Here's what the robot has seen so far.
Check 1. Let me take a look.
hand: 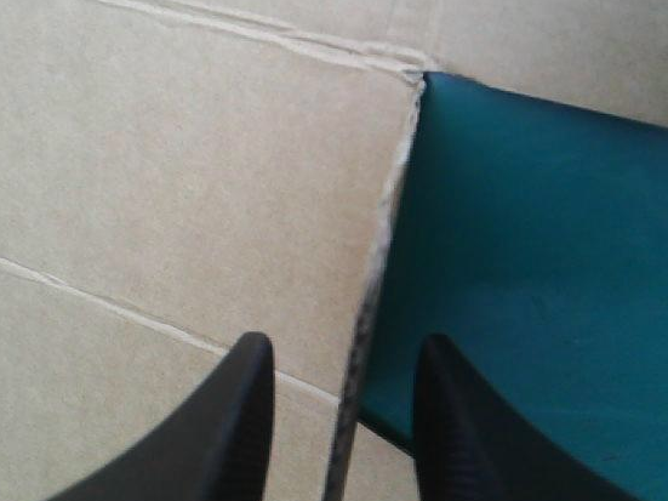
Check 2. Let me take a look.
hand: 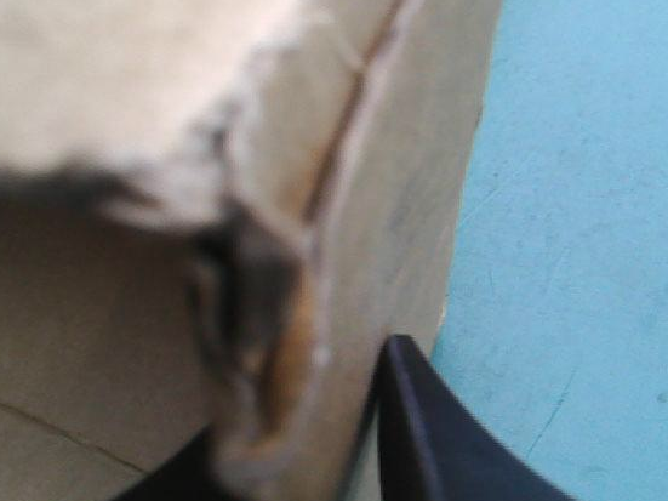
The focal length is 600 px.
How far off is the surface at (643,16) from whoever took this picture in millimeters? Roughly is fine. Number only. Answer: 323
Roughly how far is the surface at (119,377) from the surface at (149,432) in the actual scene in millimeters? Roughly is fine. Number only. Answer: 27
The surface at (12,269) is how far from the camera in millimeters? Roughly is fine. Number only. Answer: 278
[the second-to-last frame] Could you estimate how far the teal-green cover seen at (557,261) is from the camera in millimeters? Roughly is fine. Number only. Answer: 141
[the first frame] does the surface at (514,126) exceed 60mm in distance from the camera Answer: Yes.
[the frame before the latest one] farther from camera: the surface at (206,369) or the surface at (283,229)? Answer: surface at (206,369)
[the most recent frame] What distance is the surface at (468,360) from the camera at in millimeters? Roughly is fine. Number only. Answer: 246
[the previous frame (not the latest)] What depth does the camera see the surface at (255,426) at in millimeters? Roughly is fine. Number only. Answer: 102
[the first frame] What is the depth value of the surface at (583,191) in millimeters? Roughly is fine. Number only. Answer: 133
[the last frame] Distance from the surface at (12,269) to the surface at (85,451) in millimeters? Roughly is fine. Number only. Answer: 93
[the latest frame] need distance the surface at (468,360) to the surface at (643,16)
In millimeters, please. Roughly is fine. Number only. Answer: 221
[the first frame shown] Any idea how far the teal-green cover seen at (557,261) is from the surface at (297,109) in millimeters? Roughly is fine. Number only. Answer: 74
